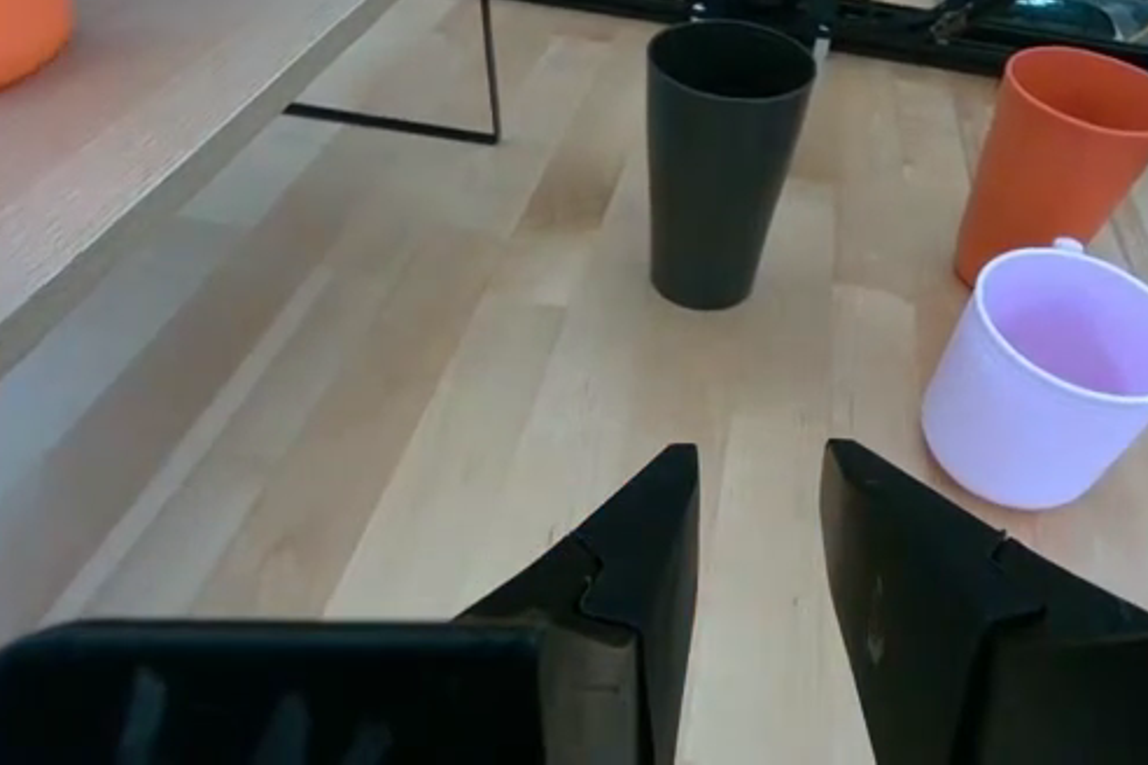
**Question:** Suppose the orange mug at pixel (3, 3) is rotated so it points at the black cup. Does it then point left or right in the camera's view?
**Answer:** right

**Question:** Raising the minimum range of a depth filter until one of the orange mug or the black cup is dropped, which goes first?
**Answer:** the orange mug

**Question:** If a vertical crop line were drawn between the orange mug and the black cup, which side, right or left, should you keep to retain the orange mug?
**Answer:** left

**Question:** Should the photographer's focus distance for the black cup be set farther or nearer compared with that for the orange mug?
**Answer:** farther

